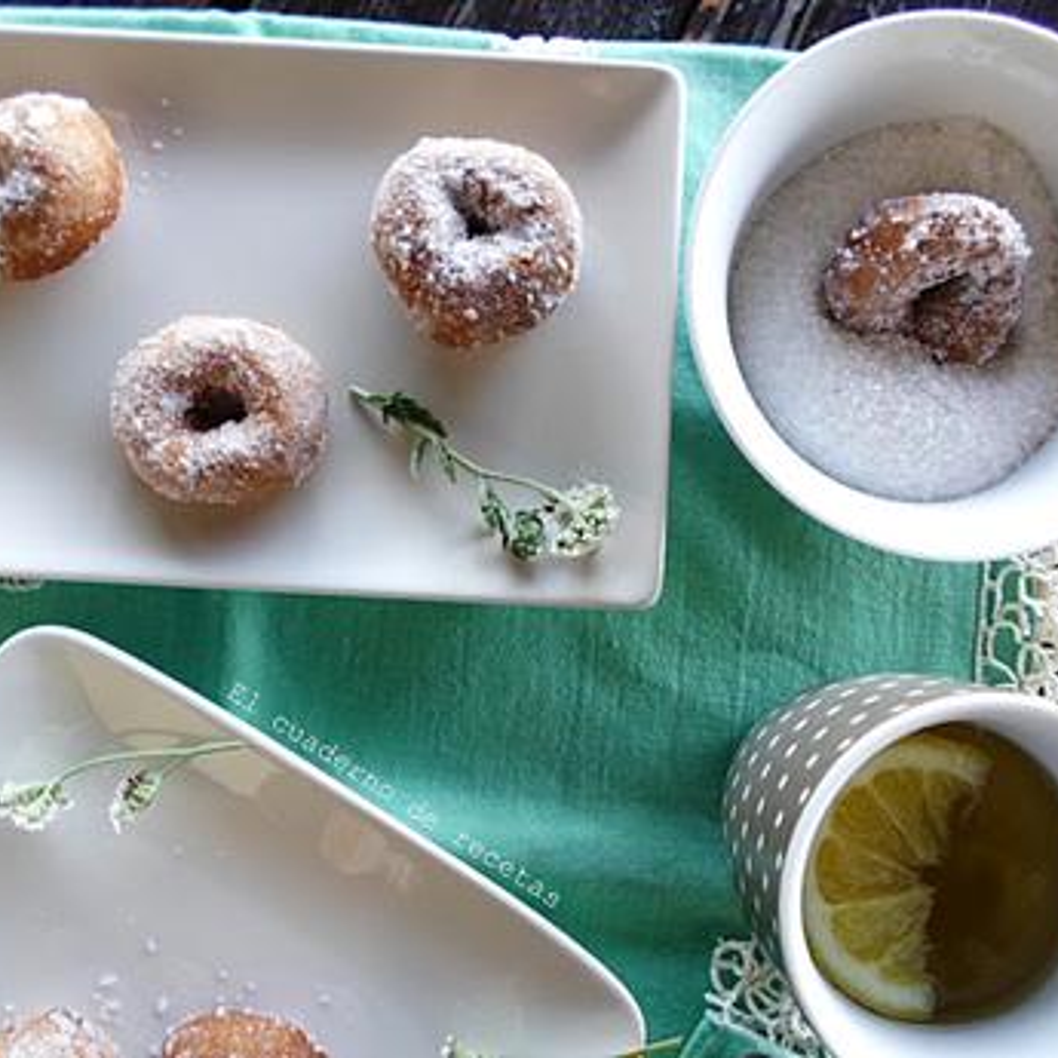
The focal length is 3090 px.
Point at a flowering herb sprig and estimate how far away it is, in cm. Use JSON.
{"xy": [507, 522], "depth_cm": 70.6}
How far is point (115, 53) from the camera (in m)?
0.721
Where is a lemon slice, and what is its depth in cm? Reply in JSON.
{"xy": [887, 872], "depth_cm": 69.2}
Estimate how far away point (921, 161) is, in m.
0.714
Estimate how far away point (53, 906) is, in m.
0.723
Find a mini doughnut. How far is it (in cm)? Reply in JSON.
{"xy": [219, 409], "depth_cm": 71.8}
